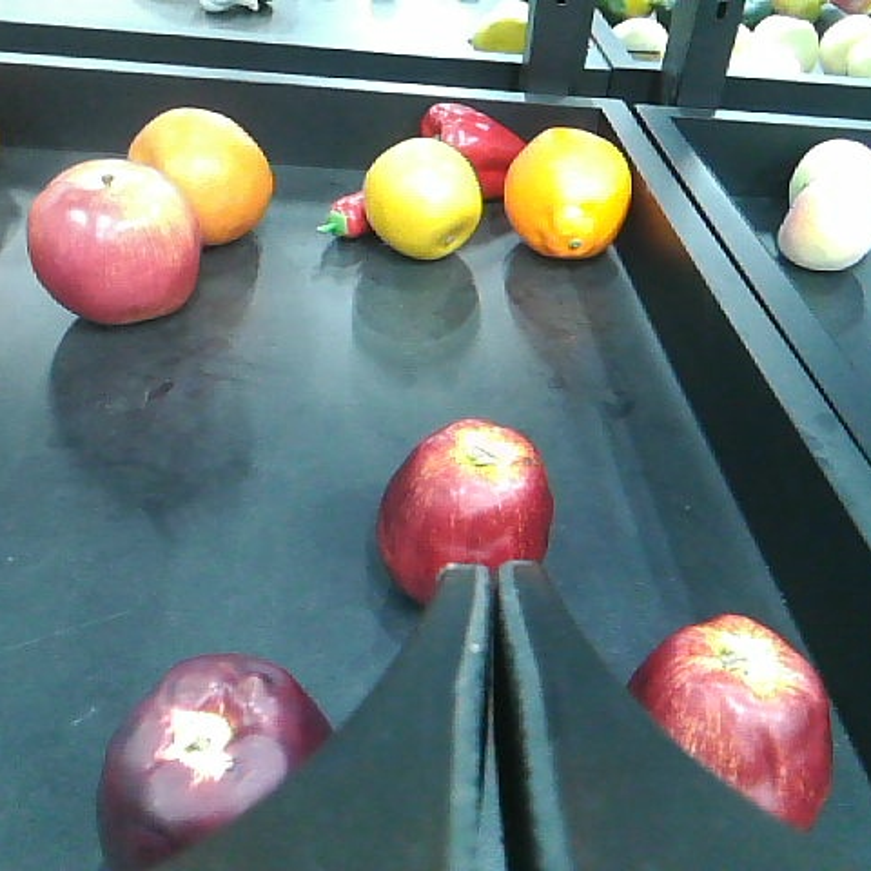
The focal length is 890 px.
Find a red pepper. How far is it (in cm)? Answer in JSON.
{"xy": [487, 144], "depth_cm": 72.4}
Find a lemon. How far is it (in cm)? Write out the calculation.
Position in the image: (423, 191)
Edge pixels: (380, 155), (466, 241)
Size in the image = √((466 − 380)² + (241 − 155)²) = 122 px
Physical size ≈ 8.4 cm
Depth = focal length × physical size ÷ size in the image = 890 × 8.4 ÷ 122 = 61.3 cm
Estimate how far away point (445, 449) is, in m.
0.376
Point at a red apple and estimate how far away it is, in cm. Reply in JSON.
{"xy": [726, 685], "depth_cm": 29.4}
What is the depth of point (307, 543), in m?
0.429
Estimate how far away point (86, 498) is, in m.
0.438
